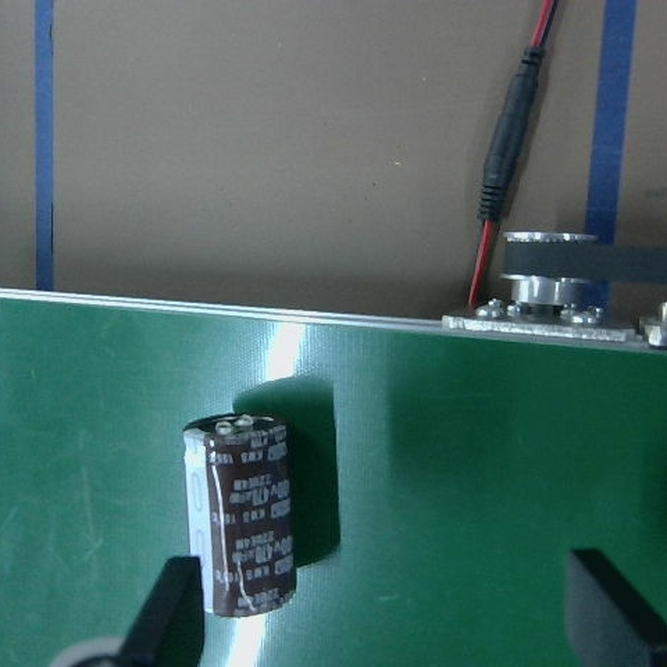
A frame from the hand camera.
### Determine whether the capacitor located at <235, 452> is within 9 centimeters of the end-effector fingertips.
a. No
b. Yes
b. Yes

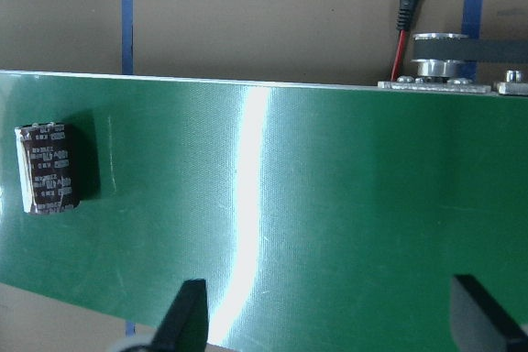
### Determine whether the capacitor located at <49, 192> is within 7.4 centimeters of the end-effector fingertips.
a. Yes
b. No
b. No

